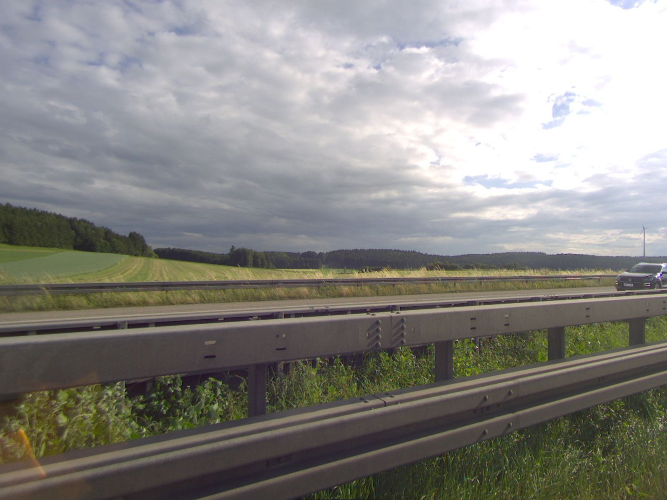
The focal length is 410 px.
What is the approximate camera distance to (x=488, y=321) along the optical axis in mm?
10627

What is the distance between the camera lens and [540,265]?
2670 cm

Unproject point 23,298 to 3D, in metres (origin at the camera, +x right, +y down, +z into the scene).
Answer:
(-9.20, 1.40, 12.47)

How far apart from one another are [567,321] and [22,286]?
14640 mm

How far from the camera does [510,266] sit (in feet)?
78.6

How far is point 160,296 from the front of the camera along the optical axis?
14271mm

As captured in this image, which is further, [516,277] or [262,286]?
[516,277]

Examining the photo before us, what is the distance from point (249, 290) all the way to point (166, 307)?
383 cm

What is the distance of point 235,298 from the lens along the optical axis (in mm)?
15287

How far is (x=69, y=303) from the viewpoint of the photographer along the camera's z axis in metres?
12.8

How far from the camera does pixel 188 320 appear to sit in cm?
1018

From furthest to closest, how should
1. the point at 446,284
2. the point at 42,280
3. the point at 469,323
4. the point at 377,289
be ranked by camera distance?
1. the point at 446,284
2. the point at 377,289
3. the point at 42,280
4. the point at 469,323

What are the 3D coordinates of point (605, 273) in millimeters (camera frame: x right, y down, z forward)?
(19348, 1580, 28530)

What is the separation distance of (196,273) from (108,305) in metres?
3.63

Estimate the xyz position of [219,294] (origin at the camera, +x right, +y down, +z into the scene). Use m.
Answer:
(-4.18, 1.56, 15.17)

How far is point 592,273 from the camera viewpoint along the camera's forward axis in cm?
2784

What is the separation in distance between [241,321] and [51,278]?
24.0ft

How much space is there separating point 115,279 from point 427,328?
33.8 feet

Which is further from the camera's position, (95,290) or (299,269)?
(299,269)

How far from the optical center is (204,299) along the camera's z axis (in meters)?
14.8

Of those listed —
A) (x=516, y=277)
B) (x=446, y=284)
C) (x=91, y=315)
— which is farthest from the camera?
(x=516, y=277)

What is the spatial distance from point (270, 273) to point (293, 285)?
122cm

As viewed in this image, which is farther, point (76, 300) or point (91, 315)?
point (76, 300)
